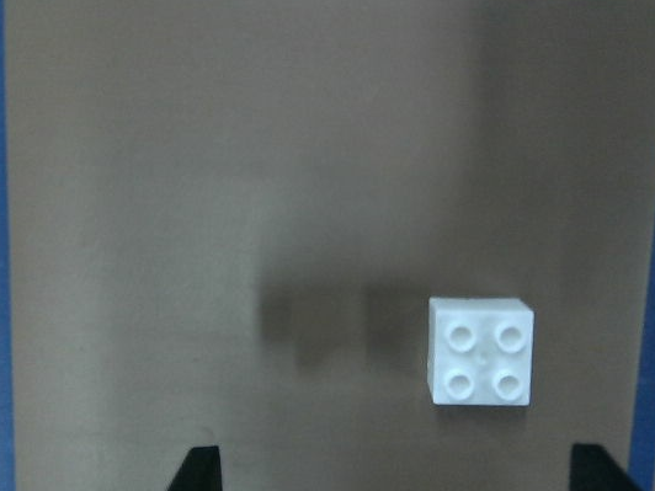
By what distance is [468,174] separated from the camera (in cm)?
17.8

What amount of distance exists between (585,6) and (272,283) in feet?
0.427

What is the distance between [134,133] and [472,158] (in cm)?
10.7

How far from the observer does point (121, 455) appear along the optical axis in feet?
0.654

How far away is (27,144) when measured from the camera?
0.187 meters

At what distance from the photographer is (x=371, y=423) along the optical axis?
18.8cm

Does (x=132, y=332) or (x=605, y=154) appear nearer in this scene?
(x=605, y=154)

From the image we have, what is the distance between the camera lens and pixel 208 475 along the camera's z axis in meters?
0.134

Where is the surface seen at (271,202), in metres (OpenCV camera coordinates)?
(-0.018, -0.014, 0.184)

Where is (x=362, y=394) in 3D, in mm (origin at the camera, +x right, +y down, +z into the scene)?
(12, 49, 188)

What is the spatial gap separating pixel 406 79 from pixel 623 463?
0.147 m

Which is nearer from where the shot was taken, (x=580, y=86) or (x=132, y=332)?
(x=580, y=86)

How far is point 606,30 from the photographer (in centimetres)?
17.0

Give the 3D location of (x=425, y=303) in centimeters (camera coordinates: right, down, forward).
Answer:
(3.2, 1.9, 18.5)

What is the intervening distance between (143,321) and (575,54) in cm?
16.3

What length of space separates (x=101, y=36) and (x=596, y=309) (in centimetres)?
18.1

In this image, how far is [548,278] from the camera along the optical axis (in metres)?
0.180

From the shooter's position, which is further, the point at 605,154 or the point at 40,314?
the point at 40,314

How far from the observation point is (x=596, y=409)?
0.184 meters

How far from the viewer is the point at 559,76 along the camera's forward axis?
0.172 metres

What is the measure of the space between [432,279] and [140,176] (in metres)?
0.099
